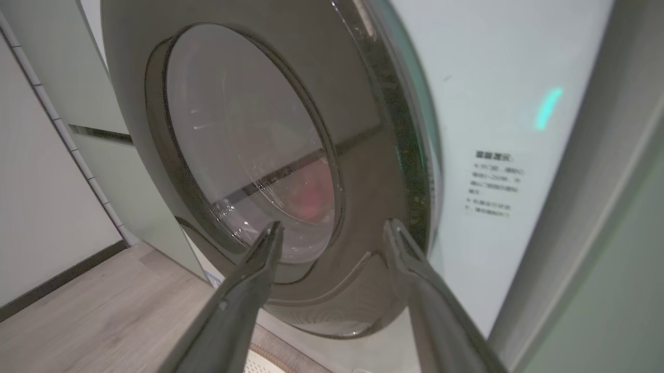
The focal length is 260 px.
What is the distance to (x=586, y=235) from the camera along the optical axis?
166 mm

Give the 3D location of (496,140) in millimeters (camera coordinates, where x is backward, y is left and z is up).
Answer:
(-154, -103, 29)

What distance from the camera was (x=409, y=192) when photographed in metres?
0.17

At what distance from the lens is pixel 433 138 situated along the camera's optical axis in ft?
0.59

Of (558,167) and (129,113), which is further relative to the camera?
(129,113)

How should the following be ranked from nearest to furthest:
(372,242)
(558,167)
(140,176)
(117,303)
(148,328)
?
1. (558,167)
2. (372,242)
3. (140,176)
4. (148,328)
5. (117,303)

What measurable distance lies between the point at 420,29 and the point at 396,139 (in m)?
0.07

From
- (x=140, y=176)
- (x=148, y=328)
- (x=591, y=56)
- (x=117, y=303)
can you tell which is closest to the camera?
(x=591, y=56)

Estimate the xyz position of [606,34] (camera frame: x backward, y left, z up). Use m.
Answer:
(-0.111, -0.131, 0.073)

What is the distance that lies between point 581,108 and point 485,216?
0.279 ft

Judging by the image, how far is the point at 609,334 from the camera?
181 millimetres

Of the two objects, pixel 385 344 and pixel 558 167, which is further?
pixel 385 344

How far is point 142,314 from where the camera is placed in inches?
29.12

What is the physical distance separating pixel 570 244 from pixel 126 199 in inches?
38.83

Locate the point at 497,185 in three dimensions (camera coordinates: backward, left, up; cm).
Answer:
(-16.7, -11.1, 0.1)

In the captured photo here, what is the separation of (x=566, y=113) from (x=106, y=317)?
110.0 centimetres

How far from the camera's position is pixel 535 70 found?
5.09 inches

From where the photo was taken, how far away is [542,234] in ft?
0.62

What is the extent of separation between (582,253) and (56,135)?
1254 mm

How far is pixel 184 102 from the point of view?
1.117 ft

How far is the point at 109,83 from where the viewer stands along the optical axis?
1.401 feet

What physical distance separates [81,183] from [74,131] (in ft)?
0.73

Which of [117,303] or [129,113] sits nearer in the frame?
[129,113]
